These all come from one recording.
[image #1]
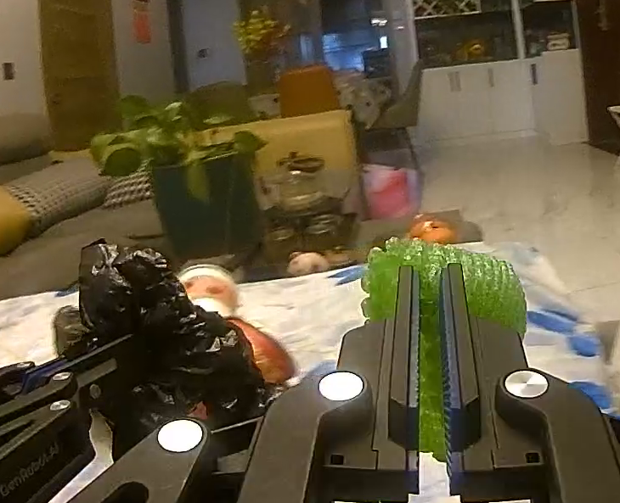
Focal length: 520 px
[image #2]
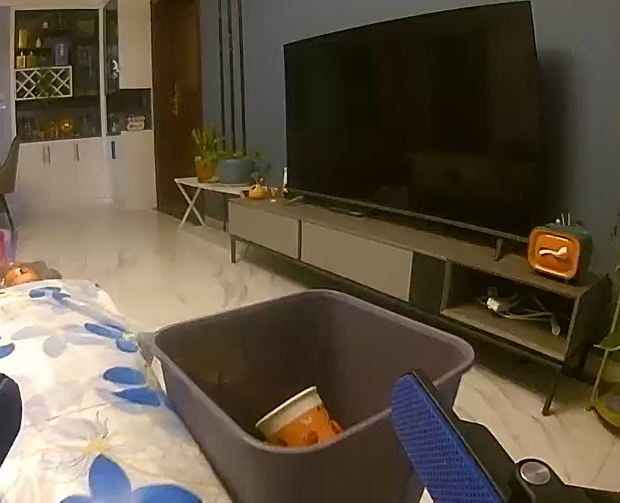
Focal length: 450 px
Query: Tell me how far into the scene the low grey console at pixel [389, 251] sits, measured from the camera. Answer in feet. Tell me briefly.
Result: The depth is 5.6ft.
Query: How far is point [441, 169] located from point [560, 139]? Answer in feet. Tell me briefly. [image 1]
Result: It comes to 4.3ft.
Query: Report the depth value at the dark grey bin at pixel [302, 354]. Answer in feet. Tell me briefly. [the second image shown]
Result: That's 1.8ft.
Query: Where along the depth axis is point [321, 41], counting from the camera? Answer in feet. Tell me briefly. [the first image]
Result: Close to 16.4ft.
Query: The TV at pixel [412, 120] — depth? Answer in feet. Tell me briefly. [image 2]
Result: It's 5.9ft away.
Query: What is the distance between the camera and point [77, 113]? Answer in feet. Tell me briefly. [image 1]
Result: About 10.3ft from the camera.
